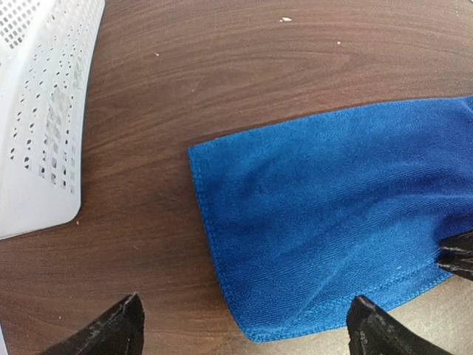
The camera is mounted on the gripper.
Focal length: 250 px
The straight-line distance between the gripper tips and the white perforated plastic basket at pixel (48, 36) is 0.20m.
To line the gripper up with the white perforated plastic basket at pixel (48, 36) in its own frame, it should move 0.13m left and 0.13m up.
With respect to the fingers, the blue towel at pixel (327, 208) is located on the right.
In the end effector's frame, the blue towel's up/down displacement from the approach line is 0.01m up.
